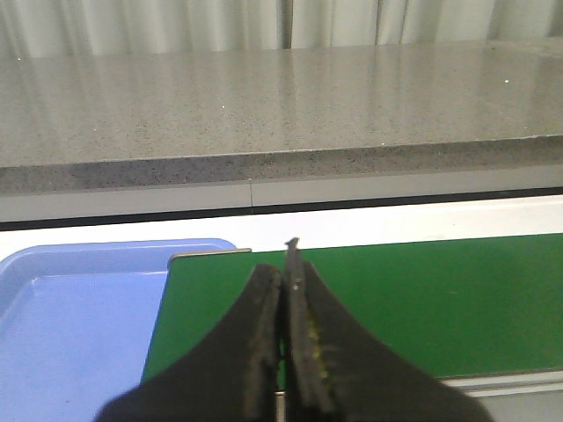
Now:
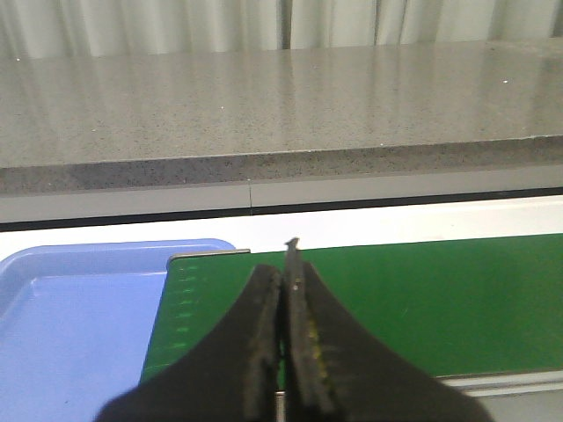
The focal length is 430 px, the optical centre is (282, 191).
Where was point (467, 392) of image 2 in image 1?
[468, 392]
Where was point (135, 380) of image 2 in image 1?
[135, 380]
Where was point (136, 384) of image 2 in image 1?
[137, 384]
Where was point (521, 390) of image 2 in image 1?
[522, 391]
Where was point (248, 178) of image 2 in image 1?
[249, 177]
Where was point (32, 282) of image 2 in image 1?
[32, 282]
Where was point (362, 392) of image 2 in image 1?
on the gripper
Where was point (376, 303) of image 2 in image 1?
[378, 303]
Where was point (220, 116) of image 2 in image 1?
[221, 115]
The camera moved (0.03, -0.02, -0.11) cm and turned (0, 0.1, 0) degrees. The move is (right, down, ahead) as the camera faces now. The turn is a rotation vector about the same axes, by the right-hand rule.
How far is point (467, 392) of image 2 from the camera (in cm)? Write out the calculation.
In image 1: (468, 392)
Lens distortion: small
Without the rotation = (468, 392) rotated by (0, -0.1, 0) degrees = (467, 392)
Parallax in x = 467 − 467 = 0 px, too small to triangulate
Estimated depth ≈ 30.4 cm
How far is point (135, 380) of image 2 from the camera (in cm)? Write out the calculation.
In image 1: (135, 380)
Lens distortion: small
Without the rotation = (135, 380) rotated by (0, -0.1, 0) degrees = (134, 380)
Parallax in x = 134 − 135 = -1 px, too small to triangulate
Estimated depth ≈ 37.6 cm
